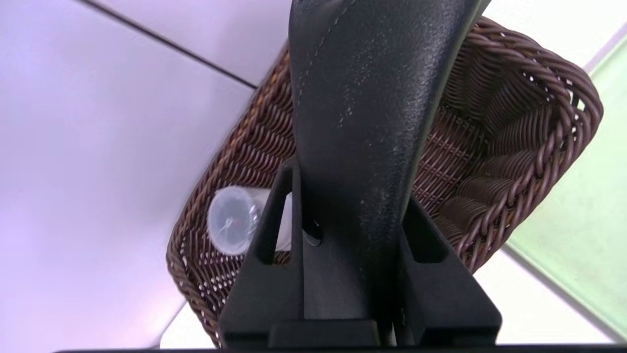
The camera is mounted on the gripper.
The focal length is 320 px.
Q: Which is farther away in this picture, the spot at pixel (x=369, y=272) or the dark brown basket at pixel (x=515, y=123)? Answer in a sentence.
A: The dark brown basket at pixel (x=515, y=123), it's more distant.
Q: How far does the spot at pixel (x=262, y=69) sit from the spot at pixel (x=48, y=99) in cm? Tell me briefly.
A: Somewhere around 13.6 centimeters.
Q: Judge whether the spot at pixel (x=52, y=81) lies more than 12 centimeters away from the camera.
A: yes
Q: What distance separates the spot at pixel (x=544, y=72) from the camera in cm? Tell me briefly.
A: 16.7 centimeters.
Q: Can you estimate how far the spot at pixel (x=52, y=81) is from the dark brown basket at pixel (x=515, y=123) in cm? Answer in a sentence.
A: It's about 27.9 centimeters.
